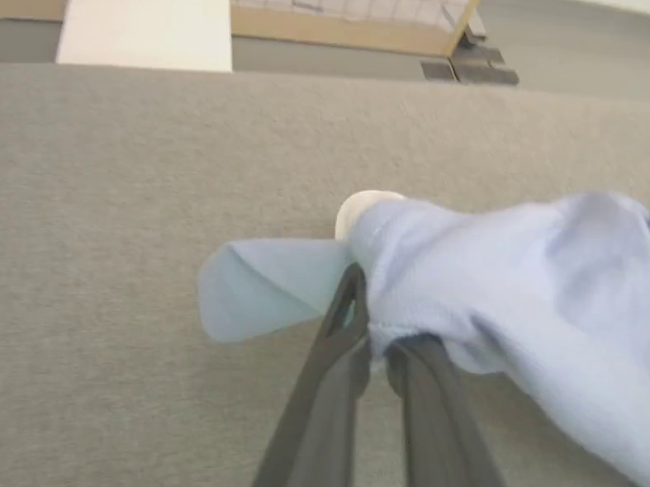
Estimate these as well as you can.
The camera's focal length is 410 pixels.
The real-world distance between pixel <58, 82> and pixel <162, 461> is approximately 23.4cm.
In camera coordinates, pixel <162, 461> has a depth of 18.5cm.
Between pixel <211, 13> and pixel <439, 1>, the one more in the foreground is pixel <211, 13>.
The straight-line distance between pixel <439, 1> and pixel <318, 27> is 22.2cm.
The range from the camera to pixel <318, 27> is 74.3cm.
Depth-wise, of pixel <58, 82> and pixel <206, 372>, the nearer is pixel <206, 372>.
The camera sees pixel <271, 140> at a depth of 26.9cm.
